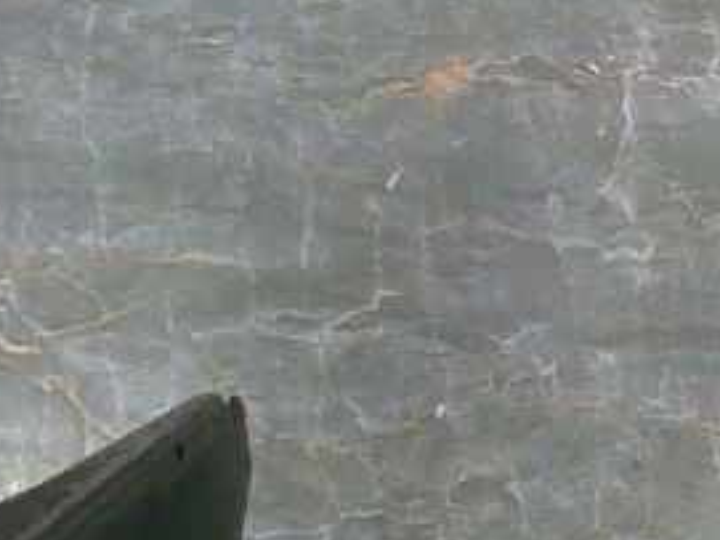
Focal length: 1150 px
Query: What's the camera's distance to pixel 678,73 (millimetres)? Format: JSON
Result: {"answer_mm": 380}
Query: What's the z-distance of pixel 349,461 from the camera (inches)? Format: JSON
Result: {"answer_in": 13.4}
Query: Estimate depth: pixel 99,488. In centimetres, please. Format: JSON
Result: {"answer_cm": 11.6}
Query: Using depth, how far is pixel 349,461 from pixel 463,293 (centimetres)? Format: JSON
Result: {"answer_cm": 6.1}
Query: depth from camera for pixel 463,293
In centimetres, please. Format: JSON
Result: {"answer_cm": 35.5}
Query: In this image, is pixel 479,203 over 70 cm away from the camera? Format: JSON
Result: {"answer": false}
